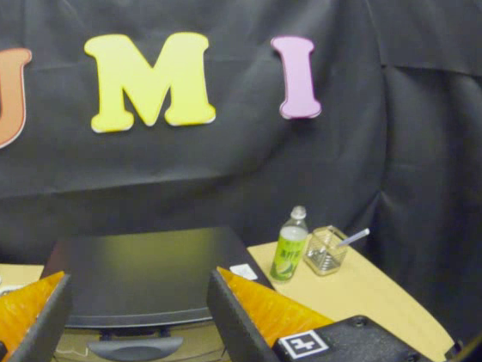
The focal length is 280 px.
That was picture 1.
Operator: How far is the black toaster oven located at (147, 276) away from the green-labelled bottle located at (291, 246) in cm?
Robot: approximately 32.4 centimeters
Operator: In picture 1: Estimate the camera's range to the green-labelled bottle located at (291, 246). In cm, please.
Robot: approximately 57.3 centimeters
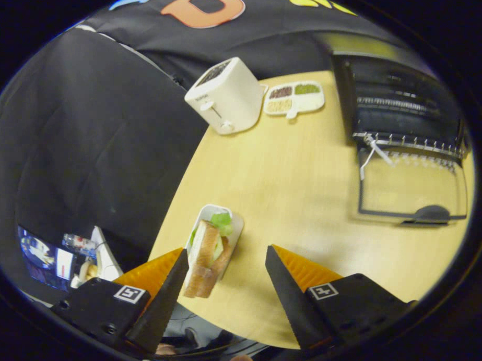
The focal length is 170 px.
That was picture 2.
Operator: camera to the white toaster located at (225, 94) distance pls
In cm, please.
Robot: approximately 29.6 centimeters
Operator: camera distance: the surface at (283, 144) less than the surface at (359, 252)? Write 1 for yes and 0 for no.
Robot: 0
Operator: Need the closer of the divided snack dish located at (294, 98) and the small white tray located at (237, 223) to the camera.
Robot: the small white tray
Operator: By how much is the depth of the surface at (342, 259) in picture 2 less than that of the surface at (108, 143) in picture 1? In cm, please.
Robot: 46.2 centimeters
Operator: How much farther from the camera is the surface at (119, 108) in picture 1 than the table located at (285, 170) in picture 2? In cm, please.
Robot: 33.2 centimeters
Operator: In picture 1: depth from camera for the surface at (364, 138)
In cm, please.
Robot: approximately 101.3 centimeters
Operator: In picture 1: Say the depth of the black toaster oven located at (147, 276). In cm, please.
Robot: approximately 35.0 centimeters
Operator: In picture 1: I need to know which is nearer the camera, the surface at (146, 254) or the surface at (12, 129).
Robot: the surface at (146, 254)
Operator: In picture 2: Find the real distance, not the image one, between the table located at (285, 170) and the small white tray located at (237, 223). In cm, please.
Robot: approximately 13.9 centimeters
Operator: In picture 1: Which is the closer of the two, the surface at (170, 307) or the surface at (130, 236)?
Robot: the surface at (170, 307)
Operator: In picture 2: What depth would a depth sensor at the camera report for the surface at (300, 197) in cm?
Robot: approximately 26.5 centimeters
